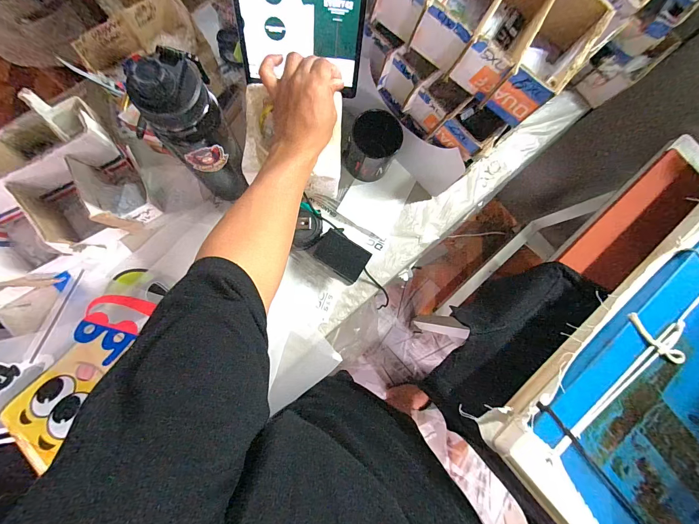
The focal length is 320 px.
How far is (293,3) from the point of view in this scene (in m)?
0.40

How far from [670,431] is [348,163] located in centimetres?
53.2

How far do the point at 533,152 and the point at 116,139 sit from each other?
0.77 m

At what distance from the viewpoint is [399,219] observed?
1.904 feet

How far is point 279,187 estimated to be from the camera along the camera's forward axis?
1.207 ft

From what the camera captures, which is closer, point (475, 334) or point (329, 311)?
point (475, 334)

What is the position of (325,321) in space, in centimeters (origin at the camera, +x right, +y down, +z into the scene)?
(-4.0, 10.0, 53.9)

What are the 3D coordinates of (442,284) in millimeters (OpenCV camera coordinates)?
(386, 93, 1327)

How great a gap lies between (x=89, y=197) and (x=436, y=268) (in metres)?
1.15

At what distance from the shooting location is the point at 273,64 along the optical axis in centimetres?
40.3

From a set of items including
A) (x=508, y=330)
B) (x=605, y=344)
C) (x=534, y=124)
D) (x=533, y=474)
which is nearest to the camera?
(x=533, y=474)

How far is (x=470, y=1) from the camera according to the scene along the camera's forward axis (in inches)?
17.81

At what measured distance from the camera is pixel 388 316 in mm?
1273

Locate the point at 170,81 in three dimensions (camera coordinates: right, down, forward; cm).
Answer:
(-16.7, -16.8, 29.8)

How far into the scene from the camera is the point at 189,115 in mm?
337

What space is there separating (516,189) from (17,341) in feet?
4.94

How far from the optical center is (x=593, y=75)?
0.61 m

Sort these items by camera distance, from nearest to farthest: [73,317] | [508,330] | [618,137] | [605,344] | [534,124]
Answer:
[605,344] < [508,330] < [73,317] < [534,124] < [618,137]

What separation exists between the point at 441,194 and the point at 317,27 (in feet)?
1.08

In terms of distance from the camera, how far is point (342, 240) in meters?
0.55

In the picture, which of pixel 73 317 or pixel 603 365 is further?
pixel 73 317

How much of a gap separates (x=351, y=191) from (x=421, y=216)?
13.4 centimetres

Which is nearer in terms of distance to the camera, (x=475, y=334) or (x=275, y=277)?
(x=275, y=277)
